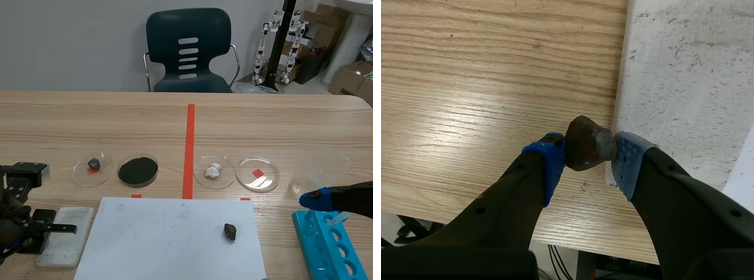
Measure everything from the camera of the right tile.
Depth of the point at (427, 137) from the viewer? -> 15.1 centimeters
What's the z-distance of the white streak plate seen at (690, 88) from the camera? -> 9.3 centimeters
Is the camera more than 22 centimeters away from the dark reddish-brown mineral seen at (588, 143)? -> nope
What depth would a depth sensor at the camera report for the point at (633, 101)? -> 10.0 centimeters
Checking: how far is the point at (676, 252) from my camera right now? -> 8.8 centimeters
